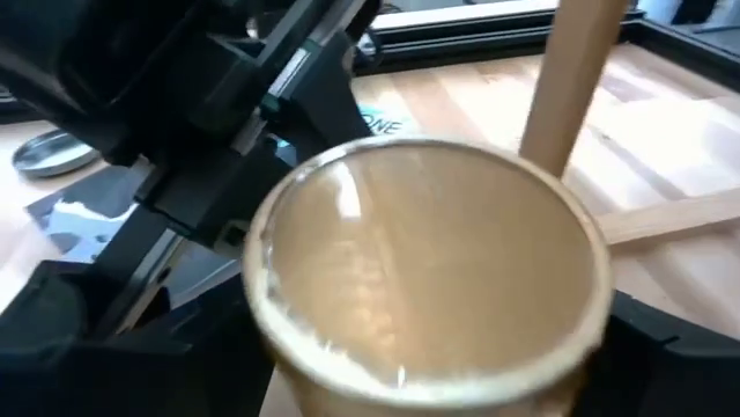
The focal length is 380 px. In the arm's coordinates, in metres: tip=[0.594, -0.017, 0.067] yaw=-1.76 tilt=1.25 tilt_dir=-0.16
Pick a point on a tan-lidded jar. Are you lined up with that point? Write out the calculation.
Tan-lidded jar: pixel (428, 273)
Spot straight below the gripper: (405, 272)
Offset right in the image ≈ 0.002 m
Offset up in the image ≈ -0.026 m
Image right, in the arm's axes = (cos(yaw), sin(yaw)) = (cos(-1.76), sin(-1.76)) = (-0.188, -0.982)
Image up, in the arm's axes = (-sin(yaw), cos(yaw)) = (0.982, -0.188)
Move = offset right × image right + offset up × image up = 0.002 × (-0.188, -0.982) + (-0.026) × (0.982, -0.188) = (-0.026, 0.003) m
Goal = tip + move = (0.594, -0.017) + (-0.026, 0.003) = (0.568, -0.014) m
Distance to move = √((-0.026)² + 0.003²) = 0.026 m
Lined up (within 0.02 m)? 0.026 ≥ 0.02, so no
